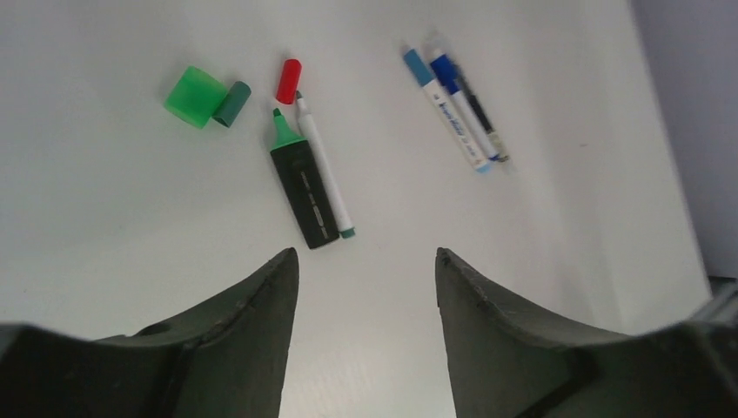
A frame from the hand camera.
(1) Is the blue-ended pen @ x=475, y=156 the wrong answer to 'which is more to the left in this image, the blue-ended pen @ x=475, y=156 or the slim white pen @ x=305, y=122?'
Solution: yes
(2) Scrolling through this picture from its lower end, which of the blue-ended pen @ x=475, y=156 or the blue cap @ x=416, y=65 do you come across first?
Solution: the blue-ended pen
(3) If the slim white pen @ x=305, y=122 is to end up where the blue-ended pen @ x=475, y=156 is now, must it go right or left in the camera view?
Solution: right
